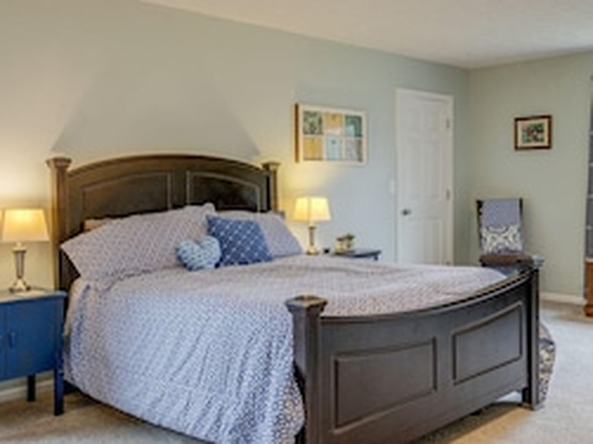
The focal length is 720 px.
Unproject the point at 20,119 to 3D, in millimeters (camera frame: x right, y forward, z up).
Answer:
(-1572, 4331, 600)

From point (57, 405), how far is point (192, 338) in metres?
1.22

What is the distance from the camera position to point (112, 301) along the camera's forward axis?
3.84 metres

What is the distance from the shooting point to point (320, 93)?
599 centimetres

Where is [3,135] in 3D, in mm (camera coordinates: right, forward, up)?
(-1639, 4270, 496)

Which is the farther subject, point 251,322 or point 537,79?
point 537,79

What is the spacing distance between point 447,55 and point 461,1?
6.54 feet

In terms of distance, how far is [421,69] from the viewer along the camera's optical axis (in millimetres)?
6906

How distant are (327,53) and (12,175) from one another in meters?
2.79

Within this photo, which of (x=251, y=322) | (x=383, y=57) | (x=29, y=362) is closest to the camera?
(x=251, y=322)

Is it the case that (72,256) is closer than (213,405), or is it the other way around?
(213,405)

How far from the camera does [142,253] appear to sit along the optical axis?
422 cm

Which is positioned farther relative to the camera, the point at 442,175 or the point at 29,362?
the point at 442,175

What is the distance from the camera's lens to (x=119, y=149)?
4761 millimetres

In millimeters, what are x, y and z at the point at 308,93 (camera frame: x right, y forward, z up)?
(115, 5894, 1057)

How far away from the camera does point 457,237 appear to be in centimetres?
746

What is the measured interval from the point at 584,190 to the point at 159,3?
413cm

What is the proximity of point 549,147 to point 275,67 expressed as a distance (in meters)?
2.88

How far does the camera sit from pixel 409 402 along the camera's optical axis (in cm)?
309

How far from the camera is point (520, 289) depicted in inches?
147

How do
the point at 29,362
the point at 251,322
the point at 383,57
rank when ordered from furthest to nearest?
the point at 383,57, the point at 29,362, the point at 251,322

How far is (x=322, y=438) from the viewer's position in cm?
269

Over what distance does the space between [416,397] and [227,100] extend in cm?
295
